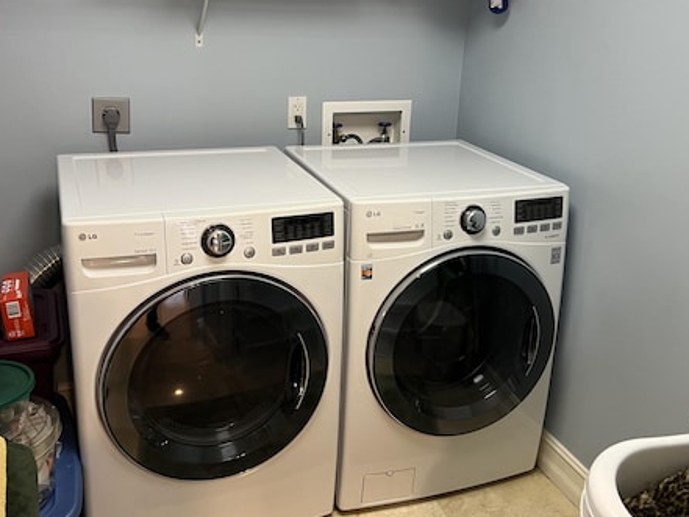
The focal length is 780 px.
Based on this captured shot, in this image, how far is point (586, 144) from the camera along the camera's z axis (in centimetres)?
208

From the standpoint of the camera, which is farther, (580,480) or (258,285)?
(580,480)

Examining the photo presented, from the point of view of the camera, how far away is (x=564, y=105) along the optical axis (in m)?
2.14

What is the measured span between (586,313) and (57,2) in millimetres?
1696

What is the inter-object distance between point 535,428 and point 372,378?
62cm

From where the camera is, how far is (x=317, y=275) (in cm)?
187

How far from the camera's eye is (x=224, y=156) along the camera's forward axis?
87.9 inches

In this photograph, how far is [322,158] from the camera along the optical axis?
225 centimetres

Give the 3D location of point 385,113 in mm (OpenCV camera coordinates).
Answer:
(137, -490, 2592)

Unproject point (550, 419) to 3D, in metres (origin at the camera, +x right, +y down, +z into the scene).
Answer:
(0.63, 0.49, 2.38)

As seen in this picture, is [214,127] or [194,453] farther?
[214,127]

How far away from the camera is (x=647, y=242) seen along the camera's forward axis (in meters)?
1.92

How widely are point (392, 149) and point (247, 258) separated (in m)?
0.82

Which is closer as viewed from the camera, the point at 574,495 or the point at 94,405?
the point at 94,405

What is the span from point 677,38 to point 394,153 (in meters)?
0.89

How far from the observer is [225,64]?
92.2 inches

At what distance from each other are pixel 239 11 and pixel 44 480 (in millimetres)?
1392

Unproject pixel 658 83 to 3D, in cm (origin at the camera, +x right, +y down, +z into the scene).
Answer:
(75, -42, 182)

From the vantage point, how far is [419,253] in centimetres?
192

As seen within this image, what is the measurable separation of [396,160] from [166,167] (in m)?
0.66

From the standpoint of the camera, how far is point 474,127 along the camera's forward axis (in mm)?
2606
